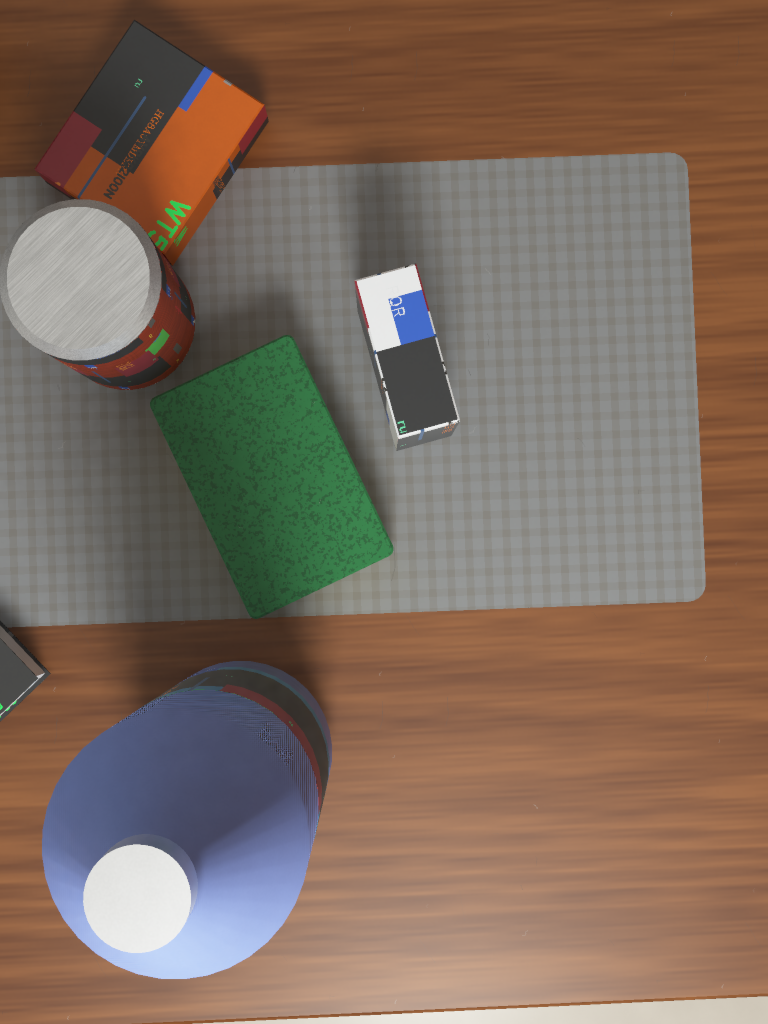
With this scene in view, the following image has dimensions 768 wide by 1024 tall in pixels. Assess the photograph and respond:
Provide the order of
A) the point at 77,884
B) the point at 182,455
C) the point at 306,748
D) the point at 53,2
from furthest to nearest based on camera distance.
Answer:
the point at 53,2 > the point at 182,455 > the point at 306,748 > the point at 77,884

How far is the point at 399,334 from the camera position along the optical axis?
2.147 feet

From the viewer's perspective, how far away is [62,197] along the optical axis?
74.3 cm

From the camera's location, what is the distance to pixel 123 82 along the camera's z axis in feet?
2.345

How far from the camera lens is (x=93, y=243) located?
0.620 m

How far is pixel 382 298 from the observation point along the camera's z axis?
65.5 cm

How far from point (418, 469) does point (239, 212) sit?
0.152 metres

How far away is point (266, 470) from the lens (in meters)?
0.700

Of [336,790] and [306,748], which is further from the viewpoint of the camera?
[336,790]

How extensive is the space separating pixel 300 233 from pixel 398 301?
0.359ft

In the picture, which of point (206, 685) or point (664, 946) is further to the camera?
point (664, 946)

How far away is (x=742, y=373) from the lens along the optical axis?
2.433 feet

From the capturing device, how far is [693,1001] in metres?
1.406

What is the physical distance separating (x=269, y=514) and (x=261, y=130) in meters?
0.190

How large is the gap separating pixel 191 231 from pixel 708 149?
254 mm

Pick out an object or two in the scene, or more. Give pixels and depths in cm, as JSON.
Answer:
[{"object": "bottle", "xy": [191, 822], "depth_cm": 45.8}, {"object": "can", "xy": [97, 294], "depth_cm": 61.9}]

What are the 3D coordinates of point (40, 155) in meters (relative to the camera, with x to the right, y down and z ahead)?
(-0.167, -0.173, 0.744)

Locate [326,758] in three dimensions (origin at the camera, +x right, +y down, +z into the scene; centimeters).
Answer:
(-2.5, 10.8, 67.2)
